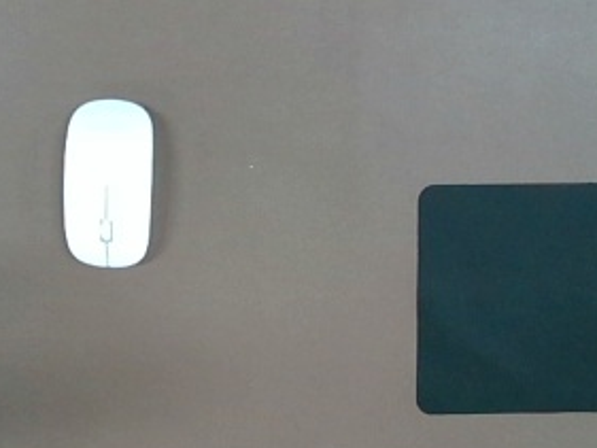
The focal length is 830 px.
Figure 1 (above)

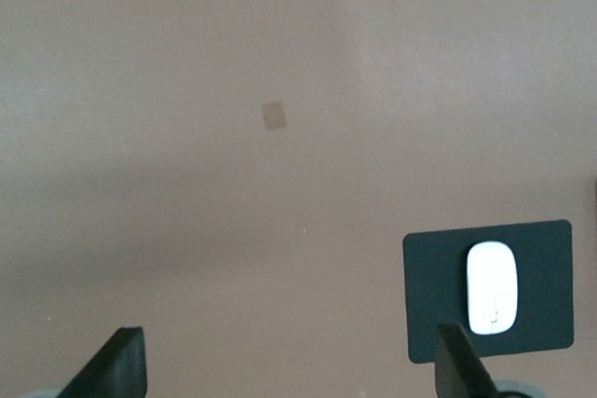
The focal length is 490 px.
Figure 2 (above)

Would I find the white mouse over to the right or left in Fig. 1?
left

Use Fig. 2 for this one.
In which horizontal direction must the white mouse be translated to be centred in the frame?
left

